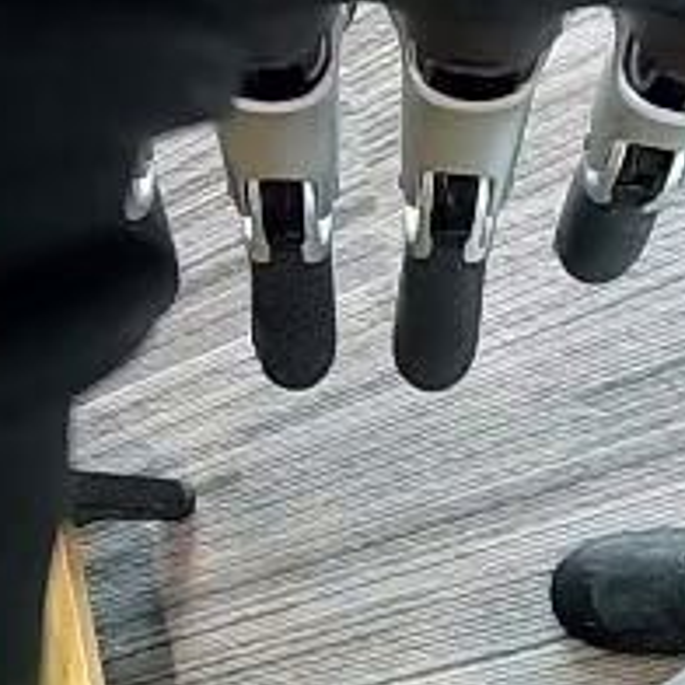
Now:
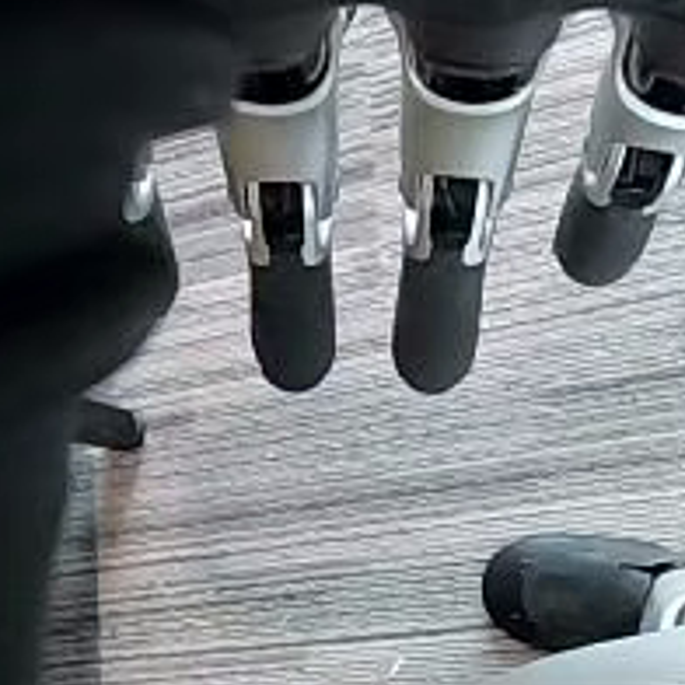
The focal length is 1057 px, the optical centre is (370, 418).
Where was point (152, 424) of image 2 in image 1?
[200, 489]
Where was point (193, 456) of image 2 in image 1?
[245, 514]
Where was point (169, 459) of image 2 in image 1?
[222, 521]
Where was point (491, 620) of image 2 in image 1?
[565, 631]
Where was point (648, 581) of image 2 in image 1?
out of view
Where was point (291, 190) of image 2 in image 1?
on the gripper
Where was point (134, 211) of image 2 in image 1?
on the gripper
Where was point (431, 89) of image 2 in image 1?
on the gripper
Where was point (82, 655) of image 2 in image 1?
out of view
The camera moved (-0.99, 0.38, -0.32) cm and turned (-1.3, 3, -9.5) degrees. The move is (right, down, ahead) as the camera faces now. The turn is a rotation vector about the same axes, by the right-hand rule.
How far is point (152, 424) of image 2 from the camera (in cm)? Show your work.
In image 1: (200, 489)
Lens distortion: small
Corrected for the turn = (200, 489) rotated by (1.3, -3, 9.5) degrees = (136, 432)
Parallax in x = 136 - 152 = -16 px
Pixels from centre = 136 - 370 = -234 px
Depth = (focal length * move right - pixels from centre * move ahead) / parallax = (1057 * (-0.99) - (-234) * (-0.32)) / (-16) = (-1046.43 - 74.88) / (-16) = -1121.31 / (-16) = 70.1 cm
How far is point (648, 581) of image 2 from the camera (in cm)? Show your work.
In image 1: out of view, so can't triangulate
Estimated depth: about 51.8 cm
